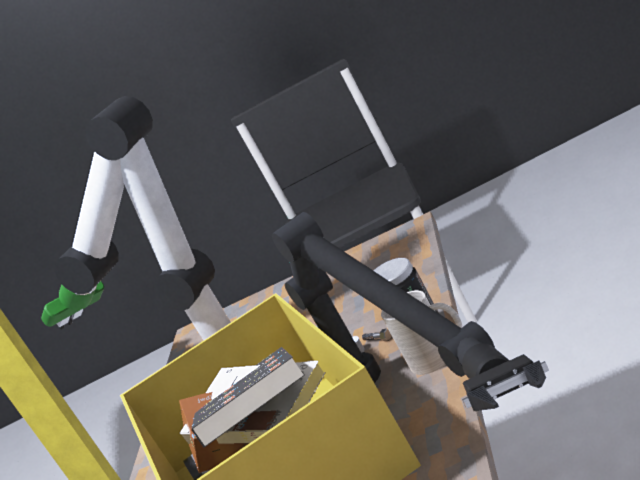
Operator: Depth ordering question: pixel (562,373) in front of the book near (245,396) relative to the camera? True or false?
Robot: false
Operator: Which has the lower depth value, pixel (308,287) or pixel (180,46)? Use a full sentence.
Robot: Comparing pixel (308,287) with pixel (180,46), the nearer to the camera is pixel (308,287).
Operator: How far into the scene is pixel (280,289), counting from the camera? Use a full sentence.
Robot: The depth of pixel (280,289) is 7ft.
Operator: What depth would a depth sensor at the camera report for pixel (262,119)? Use a full sentence.
Robot: Pixel (262,119) lies at roughly 11ft from the camera.
